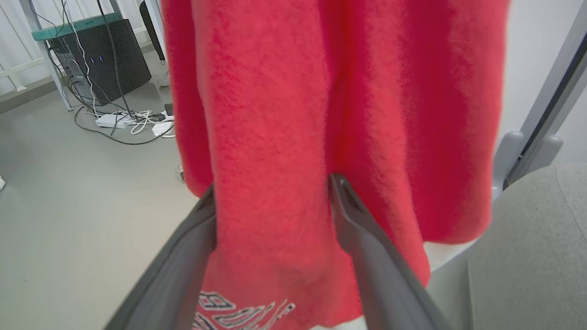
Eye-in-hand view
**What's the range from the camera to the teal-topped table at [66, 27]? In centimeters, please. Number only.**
125.1

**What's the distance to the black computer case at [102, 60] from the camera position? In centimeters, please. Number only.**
157.3

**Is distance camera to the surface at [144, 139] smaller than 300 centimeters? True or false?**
True

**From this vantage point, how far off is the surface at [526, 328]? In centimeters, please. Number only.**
25.8

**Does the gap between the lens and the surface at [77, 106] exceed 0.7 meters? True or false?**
True

